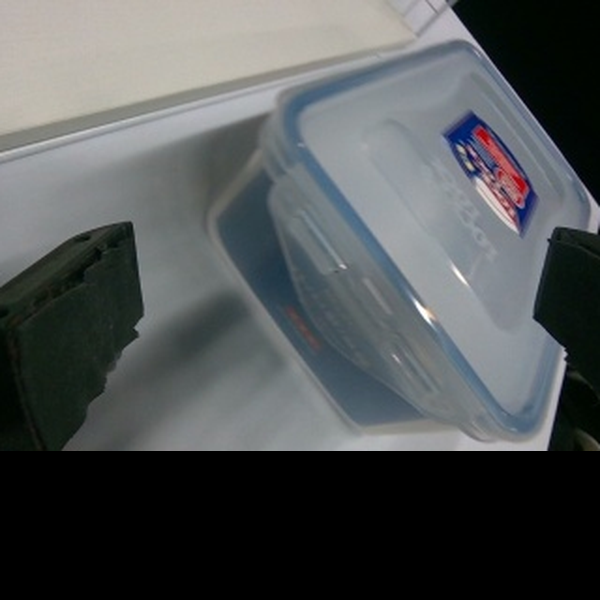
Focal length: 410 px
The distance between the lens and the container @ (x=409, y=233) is 12.4 cm.
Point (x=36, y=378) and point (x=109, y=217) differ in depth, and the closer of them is point (x=36, y=378).
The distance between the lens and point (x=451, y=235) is 13.5 cm.
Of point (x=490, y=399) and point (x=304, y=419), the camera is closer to point (x=490, y=399).
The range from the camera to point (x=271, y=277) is 14.8 cm.
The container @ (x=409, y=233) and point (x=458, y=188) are 4.0 cm apart.
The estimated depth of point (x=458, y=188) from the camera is 15.0 cm.
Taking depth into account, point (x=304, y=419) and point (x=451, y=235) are 8.5 cm apart.
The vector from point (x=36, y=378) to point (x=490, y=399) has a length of 10.7 cm.
